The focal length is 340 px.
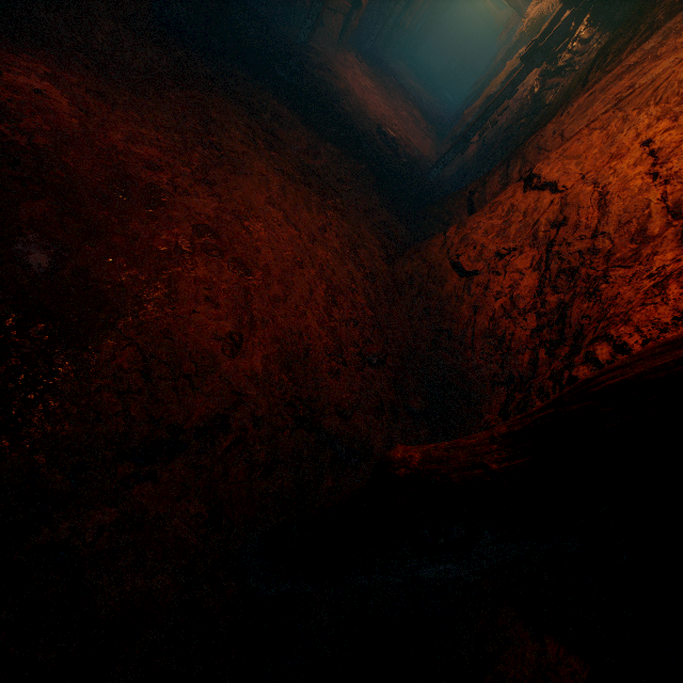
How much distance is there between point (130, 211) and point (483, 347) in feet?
10.4

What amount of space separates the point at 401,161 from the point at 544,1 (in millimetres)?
4750

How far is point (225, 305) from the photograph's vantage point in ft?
8.42

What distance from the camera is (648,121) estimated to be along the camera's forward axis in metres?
2.78

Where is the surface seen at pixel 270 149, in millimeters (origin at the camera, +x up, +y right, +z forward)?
(2518, -933, 4488)

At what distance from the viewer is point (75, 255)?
87.4 inches

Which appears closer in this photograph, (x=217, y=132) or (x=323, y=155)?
(x=217, y=132)

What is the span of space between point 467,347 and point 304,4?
960cm

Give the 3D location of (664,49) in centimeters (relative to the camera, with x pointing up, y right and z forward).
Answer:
(306, 338, 358)

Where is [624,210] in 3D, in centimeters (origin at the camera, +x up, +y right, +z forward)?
(95, 207, 249)

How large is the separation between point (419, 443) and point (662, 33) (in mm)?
5057

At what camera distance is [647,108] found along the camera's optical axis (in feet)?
9.38

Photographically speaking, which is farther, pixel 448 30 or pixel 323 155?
pixel 448 30

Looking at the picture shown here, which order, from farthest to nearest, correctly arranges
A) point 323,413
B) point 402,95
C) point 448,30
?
point 448,30
point 402,95
point 323,413

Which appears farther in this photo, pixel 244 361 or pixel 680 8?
pixel 680 8

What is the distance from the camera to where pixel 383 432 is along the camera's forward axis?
298 centimetres

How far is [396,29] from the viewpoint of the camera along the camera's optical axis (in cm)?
1373

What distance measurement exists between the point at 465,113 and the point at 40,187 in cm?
1081

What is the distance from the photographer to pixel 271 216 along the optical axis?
3639 millimetres

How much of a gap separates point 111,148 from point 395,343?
3.15 meters

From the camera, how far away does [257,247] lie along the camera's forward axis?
315cm

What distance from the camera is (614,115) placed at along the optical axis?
325 centimetres

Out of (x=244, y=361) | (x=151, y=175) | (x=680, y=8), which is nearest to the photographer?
(x=244, y=361)
